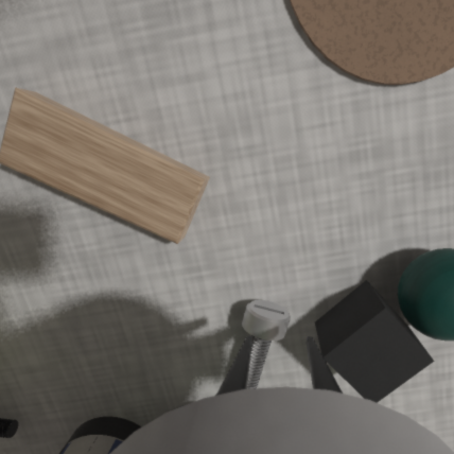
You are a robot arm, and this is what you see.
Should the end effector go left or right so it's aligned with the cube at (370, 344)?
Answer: right
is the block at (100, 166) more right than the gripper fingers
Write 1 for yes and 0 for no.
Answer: 0
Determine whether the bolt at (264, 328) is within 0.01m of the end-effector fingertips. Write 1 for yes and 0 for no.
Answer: 0
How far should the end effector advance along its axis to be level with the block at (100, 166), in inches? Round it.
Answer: 1in
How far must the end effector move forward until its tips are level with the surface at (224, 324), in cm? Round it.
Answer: 4cm
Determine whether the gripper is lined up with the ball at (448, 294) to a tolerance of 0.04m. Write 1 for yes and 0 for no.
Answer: 0
